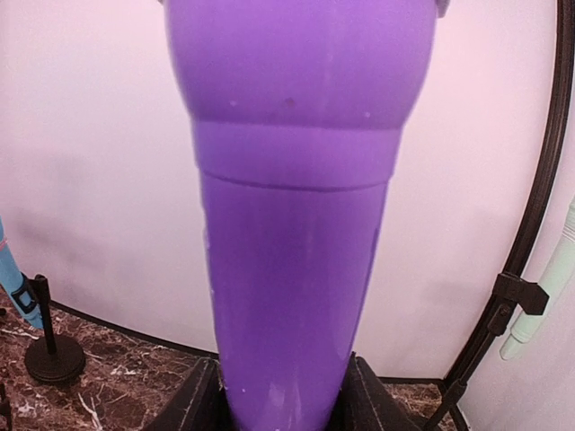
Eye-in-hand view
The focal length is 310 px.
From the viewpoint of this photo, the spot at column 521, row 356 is 39 cm away.
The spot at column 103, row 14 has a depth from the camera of 38 cm.
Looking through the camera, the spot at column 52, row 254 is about 51 cm away.
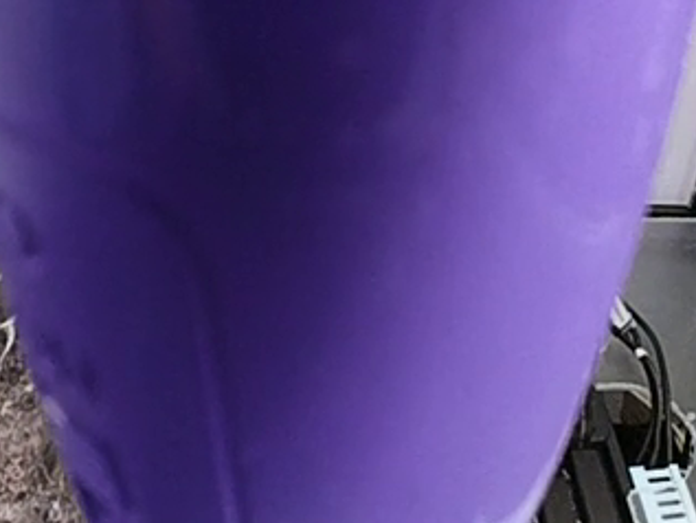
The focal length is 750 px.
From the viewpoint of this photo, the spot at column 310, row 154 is 4 cm away.
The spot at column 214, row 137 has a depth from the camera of 4 cm.
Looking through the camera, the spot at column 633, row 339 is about 57 cm away.
